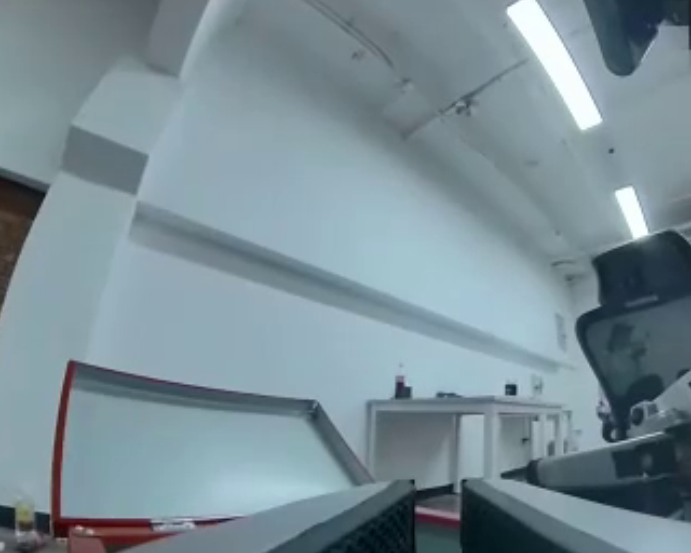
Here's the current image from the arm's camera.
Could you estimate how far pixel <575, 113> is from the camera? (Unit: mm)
About 1958 mm

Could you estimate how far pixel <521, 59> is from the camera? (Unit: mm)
About 2147 mm

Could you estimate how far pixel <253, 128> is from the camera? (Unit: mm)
About 2042 mm

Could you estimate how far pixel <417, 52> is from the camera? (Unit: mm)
About 2364 mm

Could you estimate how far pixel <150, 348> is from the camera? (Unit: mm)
About 1543 mm

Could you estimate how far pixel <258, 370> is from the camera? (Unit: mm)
About 1802 mm

